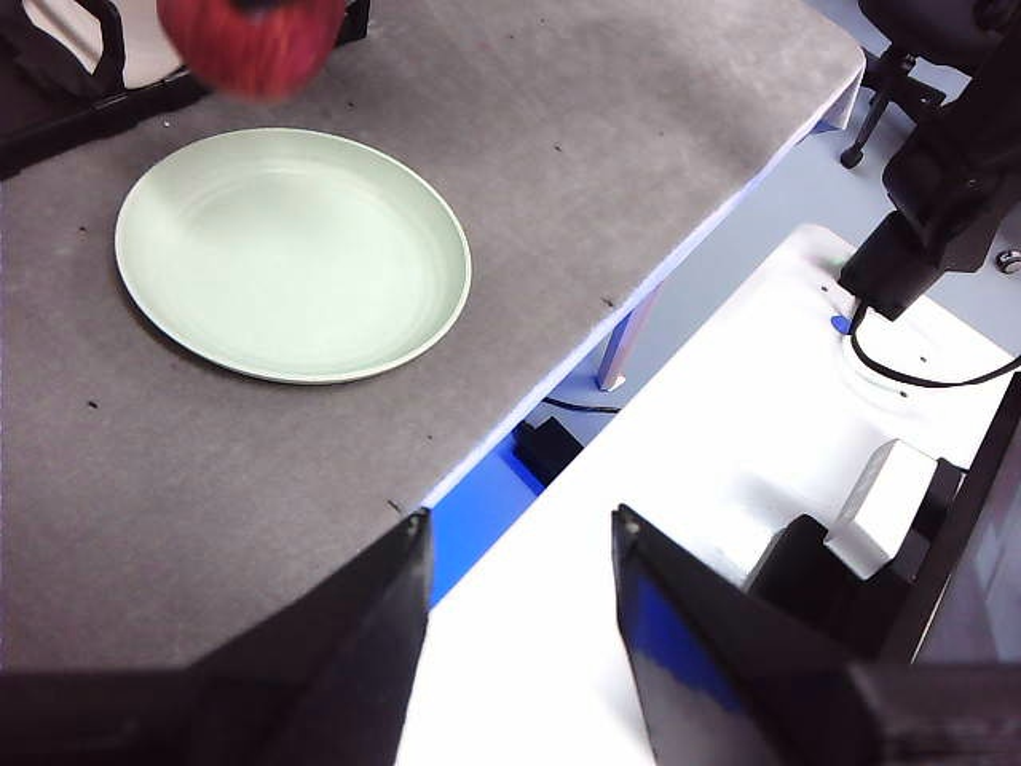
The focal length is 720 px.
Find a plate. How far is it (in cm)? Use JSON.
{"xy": [291, 251], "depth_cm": 44.4}
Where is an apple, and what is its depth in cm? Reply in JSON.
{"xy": [254, 42], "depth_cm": 32.8}
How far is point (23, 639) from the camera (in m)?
0.30
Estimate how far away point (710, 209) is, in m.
0.59
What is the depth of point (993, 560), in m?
0.33
